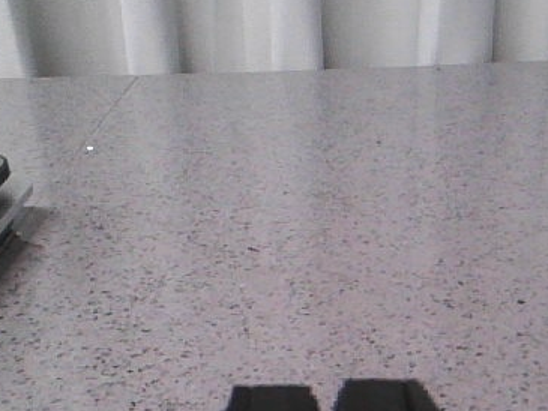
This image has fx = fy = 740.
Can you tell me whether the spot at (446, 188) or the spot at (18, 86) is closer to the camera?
The spot at (446, 188)

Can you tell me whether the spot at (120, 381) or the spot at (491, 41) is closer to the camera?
The spot at (120, 381)

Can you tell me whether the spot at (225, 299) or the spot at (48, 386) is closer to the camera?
The spot at (48, 386)

